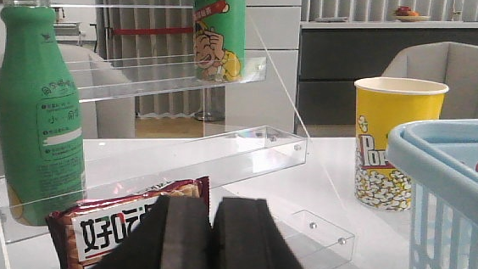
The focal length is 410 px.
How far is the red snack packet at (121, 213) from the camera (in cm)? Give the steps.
Real span: about 12.7 cm
Edge pixels: (56, 249), (185, 179)
Span in pixels = sqrt((185 - 56)^2 + (249 - 179)^2) = 147 px
Depth = focal length * real span / span in pixels = 410 * 12.7 / 147 = 35.4 cm
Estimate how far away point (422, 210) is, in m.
0.311
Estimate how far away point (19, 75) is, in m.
0.325
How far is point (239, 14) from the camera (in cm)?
50.3
